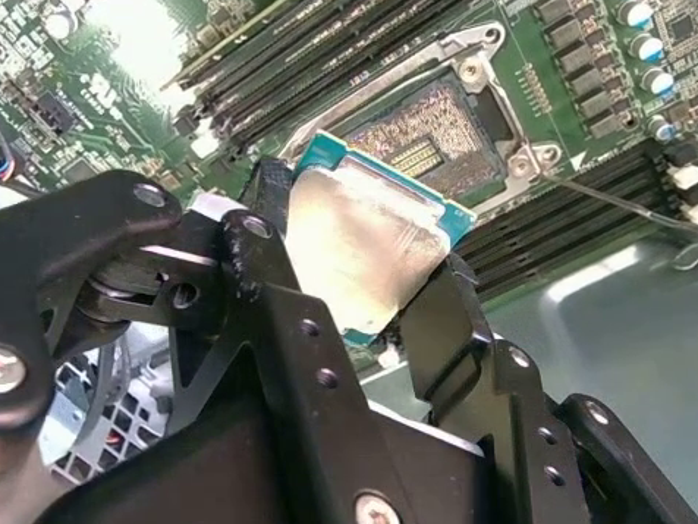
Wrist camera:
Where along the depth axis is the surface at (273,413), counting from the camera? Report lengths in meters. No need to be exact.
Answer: Its depth is about 0.07 m.
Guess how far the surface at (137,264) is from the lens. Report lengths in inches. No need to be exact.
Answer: Depth: 4 in.
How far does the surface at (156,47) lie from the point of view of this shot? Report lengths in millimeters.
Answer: It's about 214 mm away.
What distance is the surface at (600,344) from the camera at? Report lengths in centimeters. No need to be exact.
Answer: Roughly 25 cm from the viewpoint.
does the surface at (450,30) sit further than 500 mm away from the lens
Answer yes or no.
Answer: no
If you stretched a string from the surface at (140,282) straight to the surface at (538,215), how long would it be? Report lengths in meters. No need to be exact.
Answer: About 0.20 m.
